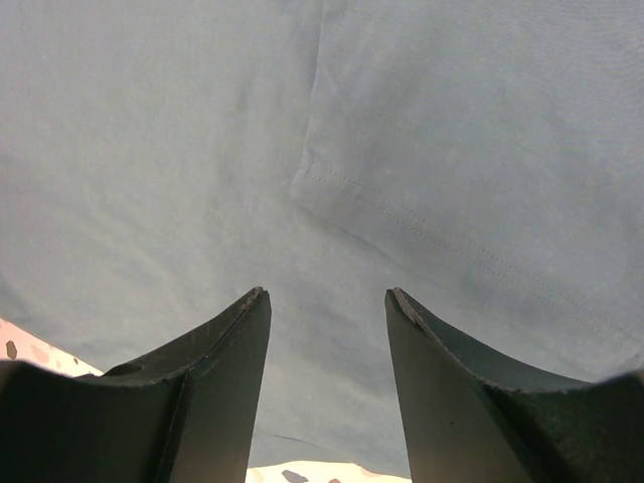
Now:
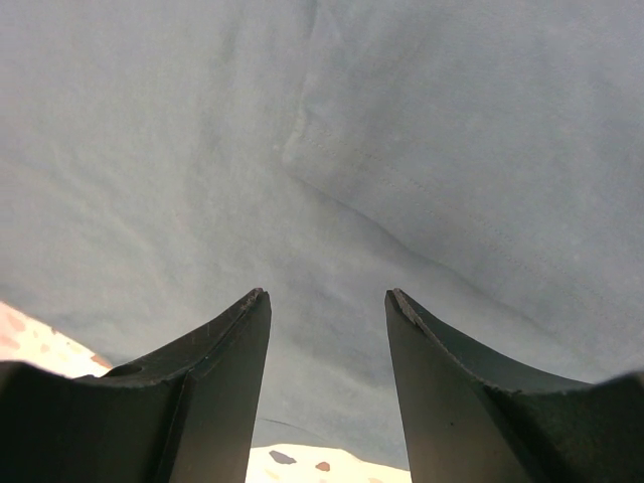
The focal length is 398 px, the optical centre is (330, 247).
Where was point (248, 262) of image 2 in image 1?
[260, 286]
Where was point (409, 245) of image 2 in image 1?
[403, 264]
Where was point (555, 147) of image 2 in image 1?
[523, 174]
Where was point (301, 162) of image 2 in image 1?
[306, 195]
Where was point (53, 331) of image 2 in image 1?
[76, 360]
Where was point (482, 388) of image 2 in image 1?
on the gripper
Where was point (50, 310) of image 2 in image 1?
[74, 340]
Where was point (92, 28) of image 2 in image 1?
[124, 89]
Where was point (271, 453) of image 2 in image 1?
[283, 473]
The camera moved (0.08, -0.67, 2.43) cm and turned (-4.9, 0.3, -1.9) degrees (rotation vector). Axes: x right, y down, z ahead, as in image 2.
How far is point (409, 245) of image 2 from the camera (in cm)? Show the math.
Match in image 1: (403, 264)
Lens distortion: small
Corrected for the turn = (403, 264) rotated by (4.9, -0.3, 1.9) degrees = (401, 232)
Parallax in y = 232 - 245 = -13 px
Pixels from centre = 232 - 247 = -15 px
Depth = (focal length · move down - pixels from centre · move ahead) / parallax = (398 · (-0.67) - (-15) · 2.43) / (-13) = (-266.66 - (-36.45)) / (-13) = -230.21 / (-13) = 17.7 cm
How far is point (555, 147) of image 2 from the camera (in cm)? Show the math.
Match in image 1: (523, 174)
Lens distortion: small
Corrected for the turn = (523, 174) rotated by (4.9, -0.3, 1.9) degrees = (527, 145)
Parallax in x = 527 - 555 = -28 px
Pixels from centre = 527 - 330 = 197 px
Depth = (focal length · move right - pixels from centre · move ahead) / parallax = (398 · 0.08 - 197 · 2.43) / (-28) = (31.84 - 478.71) / (-28) = -446.87 / (-28) = 16.0 cm
